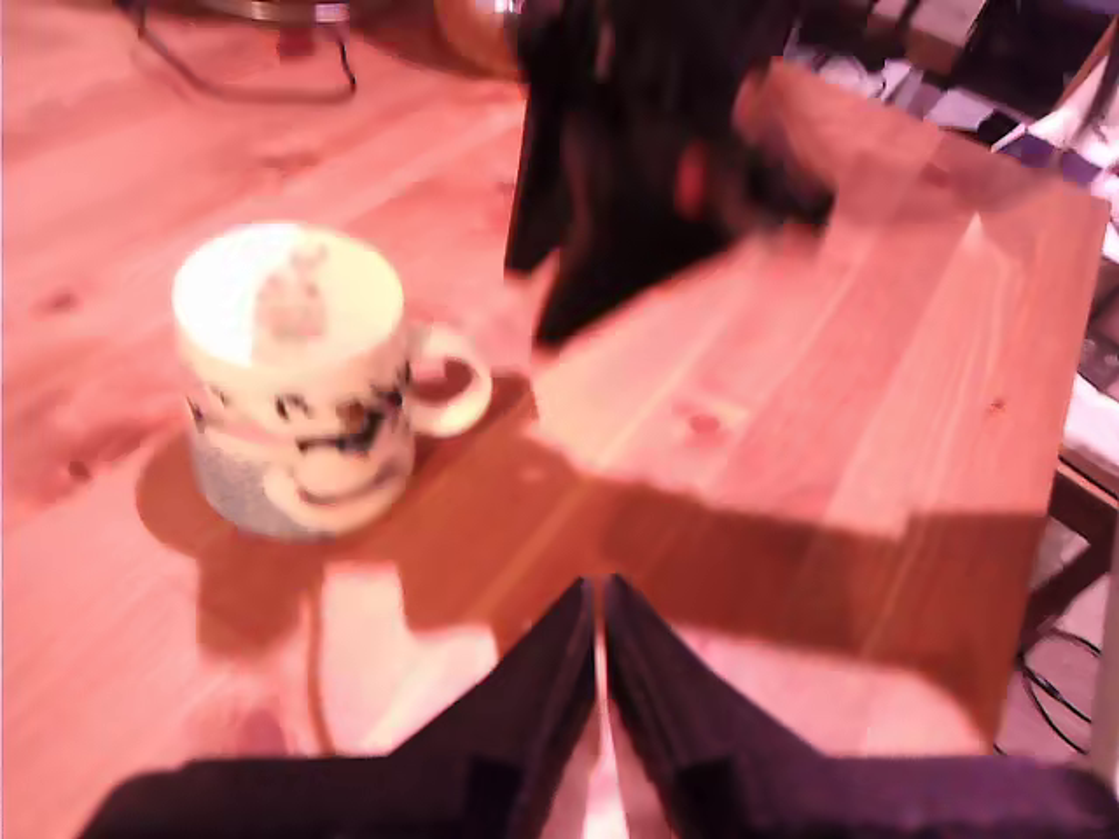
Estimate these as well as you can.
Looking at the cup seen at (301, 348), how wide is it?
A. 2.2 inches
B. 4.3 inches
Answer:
B
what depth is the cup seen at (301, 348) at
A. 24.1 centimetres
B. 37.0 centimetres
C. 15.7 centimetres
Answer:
A
